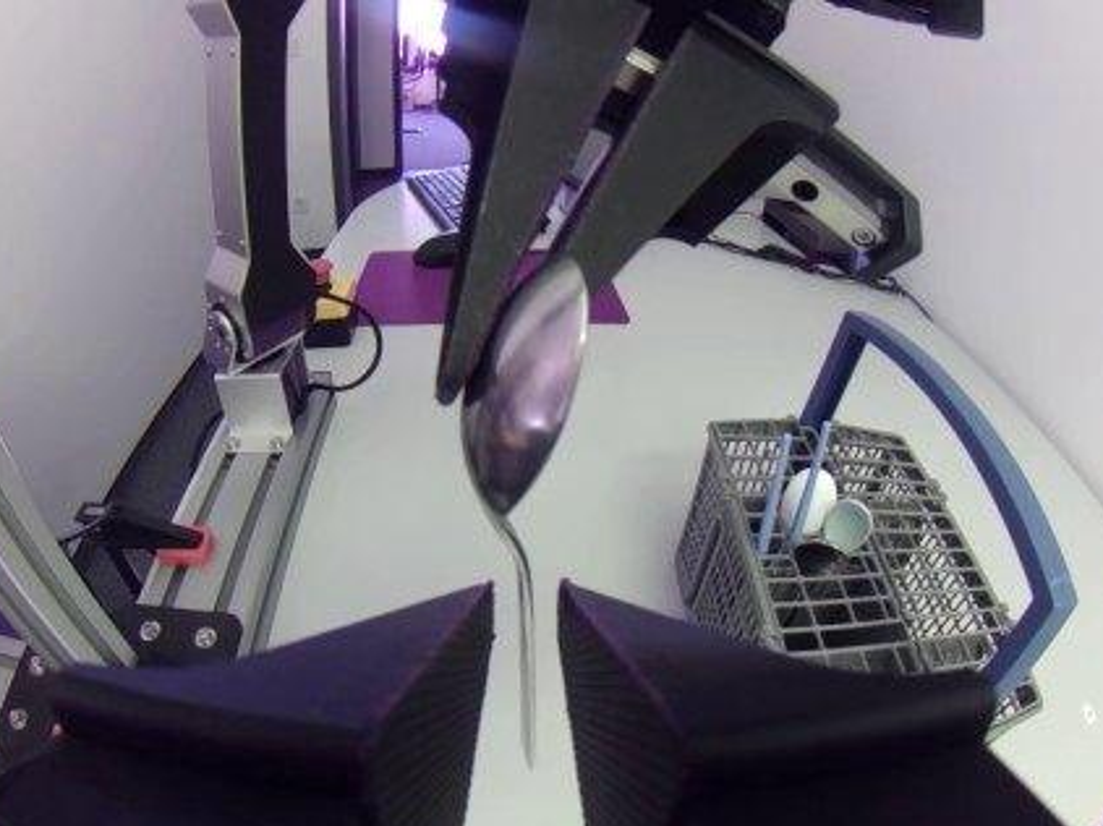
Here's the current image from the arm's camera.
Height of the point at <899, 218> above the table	12 inches
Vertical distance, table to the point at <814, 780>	11 inches
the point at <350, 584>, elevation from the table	0 inches
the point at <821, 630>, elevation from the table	5 inches
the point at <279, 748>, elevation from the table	11 inches
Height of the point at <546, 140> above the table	12 inches
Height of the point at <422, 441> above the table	0 inches
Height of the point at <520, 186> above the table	12 inches
